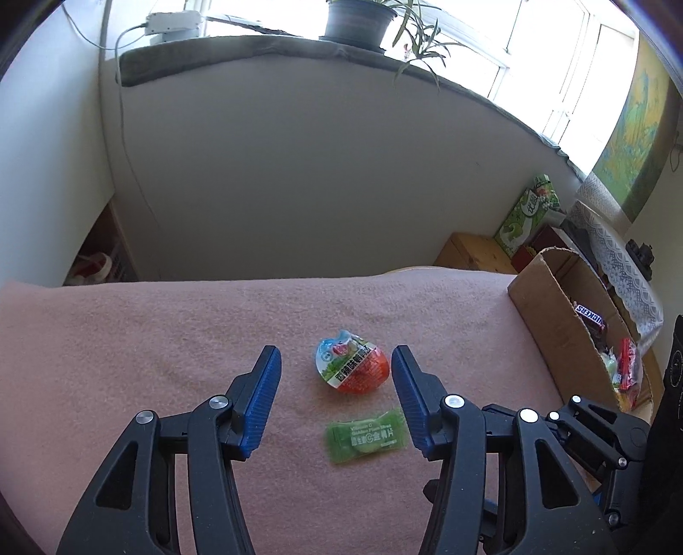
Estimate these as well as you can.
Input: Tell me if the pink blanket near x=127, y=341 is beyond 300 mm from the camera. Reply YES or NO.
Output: NO
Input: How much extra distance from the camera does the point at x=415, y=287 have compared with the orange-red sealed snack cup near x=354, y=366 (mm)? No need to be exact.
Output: approximately 76 mm
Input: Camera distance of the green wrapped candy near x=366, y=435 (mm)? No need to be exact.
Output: approximately 133 mm
